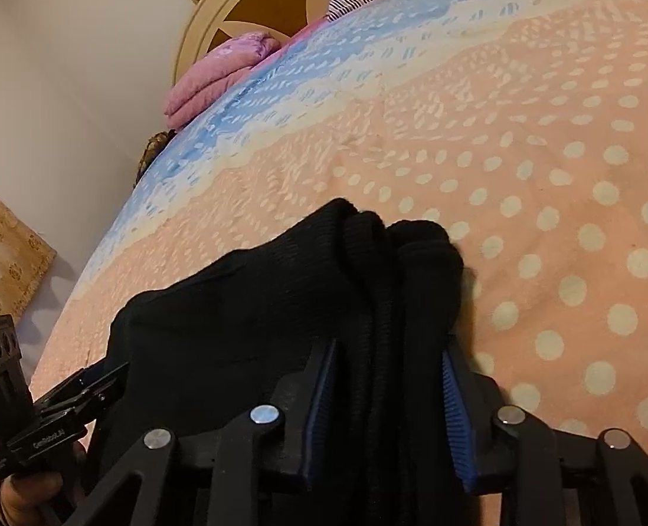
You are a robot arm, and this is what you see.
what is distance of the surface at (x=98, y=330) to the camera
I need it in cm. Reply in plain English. The camera sees the surface at (x=98, y=330) at a depth of 47.0 centimetres.
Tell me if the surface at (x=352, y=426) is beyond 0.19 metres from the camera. No.
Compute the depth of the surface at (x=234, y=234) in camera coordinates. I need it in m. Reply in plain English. In this image, the depth of the surface at (x=234, y=234) is roughly 0.295 metres.
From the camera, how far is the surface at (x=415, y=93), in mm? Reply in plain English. From the lens, the surface at (x=415, y=93) is about 278 millimetres away.
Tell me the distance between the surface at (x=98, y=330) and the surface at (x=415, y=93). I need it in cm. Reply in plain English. The segment joining the surface at (x=98, y=330) and the surface at (x=415, y=93) has a length of 52.8 centimetres.
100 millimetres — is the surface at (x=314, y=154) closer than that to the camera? No.
